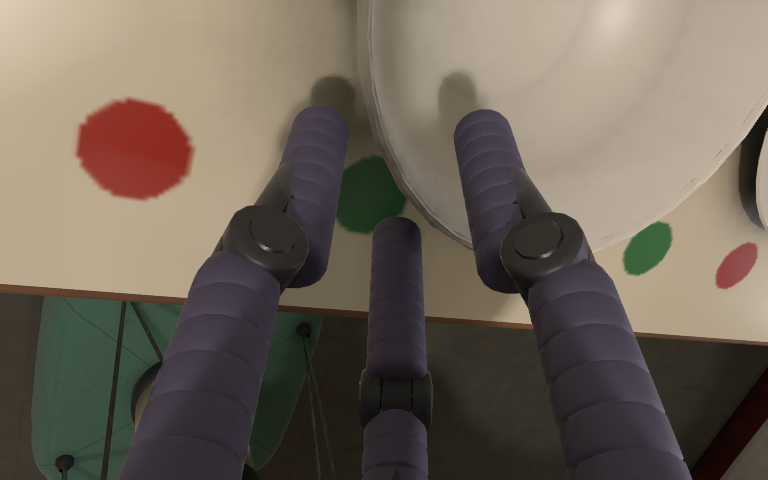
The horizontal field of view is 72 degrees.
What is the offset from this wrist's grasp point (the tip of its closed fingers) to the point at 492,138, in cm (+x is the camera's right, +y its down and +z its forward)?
(2.0, -1.2, -1.4)

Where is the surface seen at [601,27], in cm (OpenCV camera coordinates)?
(7.5, -7.3, 18.3)

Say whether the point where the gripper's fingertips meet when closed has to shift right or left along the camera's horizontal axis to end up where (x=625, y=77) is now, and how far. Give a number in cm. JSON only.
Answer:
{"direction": "right", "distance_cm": 8.0}

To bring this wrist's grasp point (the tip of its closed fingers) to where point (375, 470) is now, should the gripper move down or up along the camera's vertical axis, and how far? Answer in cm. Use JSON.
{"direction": "down", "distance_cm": 5.7}

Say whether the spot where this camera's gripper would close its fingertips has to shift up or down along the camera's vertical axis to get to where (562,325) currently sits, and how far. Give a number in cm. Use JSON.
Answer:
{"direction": "down", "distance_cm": 2.3}

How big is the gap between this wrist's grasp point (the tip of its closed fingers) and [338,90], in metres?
0.056

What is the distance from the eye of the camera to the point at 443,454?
160.2cm

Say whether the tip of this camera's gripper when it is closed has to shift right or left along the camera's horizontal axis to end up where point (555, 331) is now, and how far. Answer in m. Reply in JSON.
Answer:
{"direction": "right", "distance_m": 0.021}

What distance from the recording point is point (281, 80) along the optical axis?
160mm

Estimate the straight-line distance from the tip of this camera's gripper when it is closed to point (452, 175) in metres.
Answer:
0.041

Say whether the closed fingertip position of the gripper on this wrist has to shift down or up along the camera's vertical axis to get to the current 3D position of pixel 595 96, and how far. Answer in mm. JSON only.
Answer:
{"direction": "up", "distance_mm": 40}

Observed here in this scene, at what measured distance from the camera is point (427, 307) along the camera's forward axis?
0.226 metres

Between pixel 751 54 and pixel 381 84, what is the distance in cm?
11.4

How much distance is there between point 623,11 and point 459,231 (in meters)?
0.104

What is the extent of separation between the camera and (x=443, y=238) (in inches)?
8.33

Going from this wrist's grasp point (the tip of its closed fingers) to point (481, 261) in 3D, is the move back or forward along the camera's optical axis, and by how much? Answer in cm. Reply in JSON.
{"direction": "back", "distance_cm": 3.4}

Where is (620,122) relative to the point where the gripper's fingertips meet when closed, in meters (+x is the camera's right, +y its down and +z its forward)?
(0.078, -0.030, 0.056)

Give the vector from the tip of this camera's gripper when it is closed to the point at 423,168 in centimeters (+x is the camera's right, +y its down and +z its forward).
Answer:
(0.7, -1.0, 2.0)

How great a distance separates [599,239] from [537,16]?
77mm

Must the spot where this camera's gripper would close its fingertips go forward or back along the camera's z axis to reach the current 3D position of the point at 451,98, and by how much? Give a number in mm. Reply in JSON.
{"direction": "forward", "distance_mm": 47}
